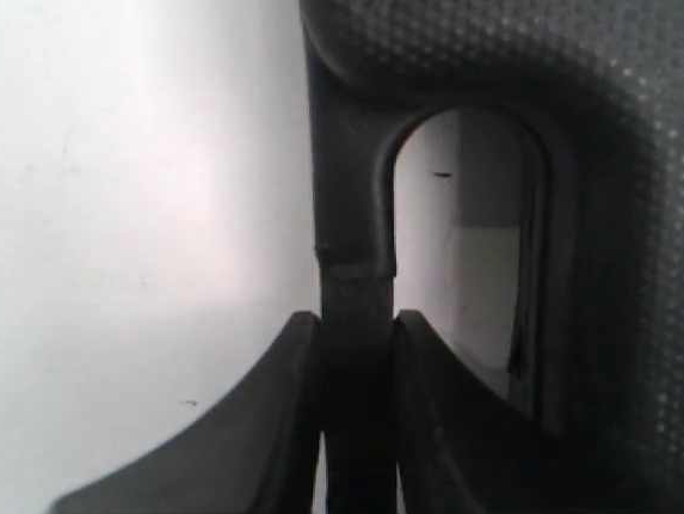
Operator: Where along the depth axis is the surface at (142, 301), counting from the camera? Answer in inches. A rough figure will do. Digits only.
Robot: 6
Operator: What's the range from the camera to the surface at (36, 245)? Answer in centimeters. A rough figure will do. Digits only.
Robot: 14
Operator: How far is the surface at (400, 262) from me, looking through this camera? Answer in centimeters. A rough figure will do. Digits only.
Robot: 14
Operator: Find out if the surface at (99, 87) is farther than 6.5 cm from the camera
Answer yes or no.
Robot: yes
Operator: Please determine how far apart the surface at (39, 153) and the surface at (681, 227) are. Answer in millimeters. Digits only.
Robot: 129
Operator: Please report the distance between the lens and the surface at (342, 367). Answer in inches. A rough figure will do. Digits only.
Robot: 4
